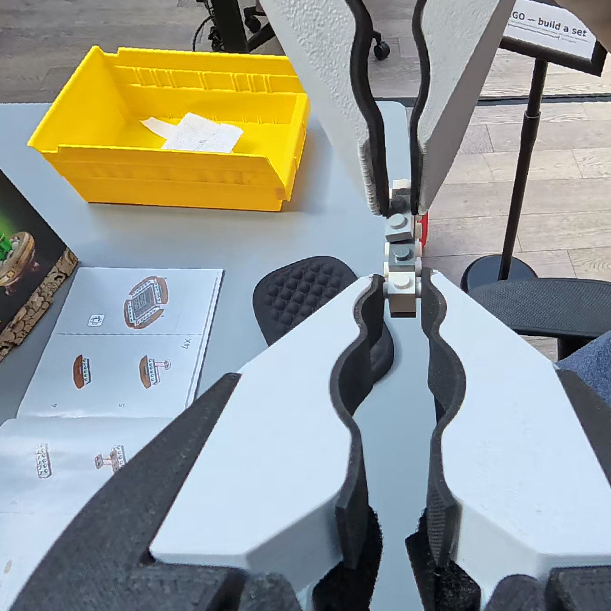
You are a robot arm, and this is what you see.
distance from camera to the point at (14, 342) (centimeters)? About 61.8 centimeters.
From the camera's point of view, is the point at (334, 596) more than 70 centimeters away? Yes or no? No.
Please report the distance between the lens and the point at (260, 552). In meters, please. About 0.066 meters.
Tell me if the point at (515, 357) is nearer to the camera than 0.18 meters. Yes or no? Yes.
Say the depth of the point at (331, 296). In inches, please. About 22.8 inches.
